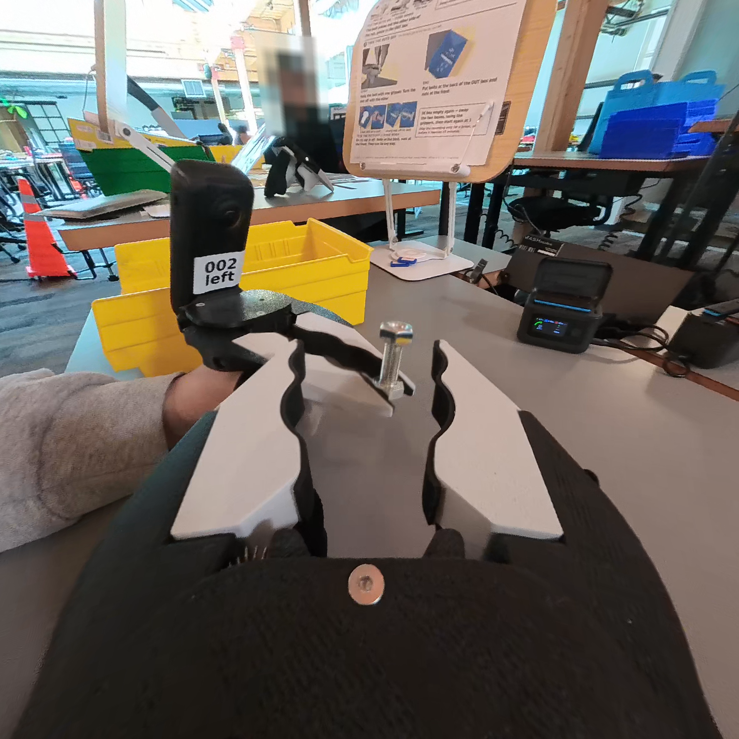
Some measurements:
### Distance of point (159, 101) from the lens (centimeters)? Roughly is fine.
approx. 494 cm

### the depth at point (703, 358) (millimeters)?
approx. 326 mm

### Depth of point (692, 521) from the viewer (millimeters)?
approx. 203 mm

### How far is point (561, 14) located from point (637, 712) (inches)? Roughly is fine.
approx. 210 in

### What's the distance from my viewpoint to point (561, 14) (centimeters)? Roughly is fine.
approx. 325 cm

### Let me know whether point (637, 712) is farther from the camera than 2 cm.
yep

